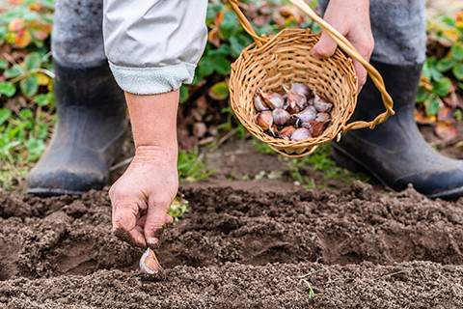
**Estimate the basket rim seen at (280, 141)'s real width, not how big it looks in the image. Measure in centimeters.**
20.7 cm

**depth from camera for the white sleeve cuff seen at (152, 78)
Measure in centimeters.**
112.3 cm

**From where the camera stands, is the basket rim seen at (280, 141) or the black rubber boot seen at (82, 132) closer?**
the basket rim

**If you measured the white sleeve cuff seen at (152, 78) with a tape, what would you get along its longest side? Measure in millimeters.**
119 mm

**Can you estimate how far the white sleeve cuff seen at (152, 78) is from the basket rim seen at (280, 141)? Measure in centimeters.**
25.3 cm

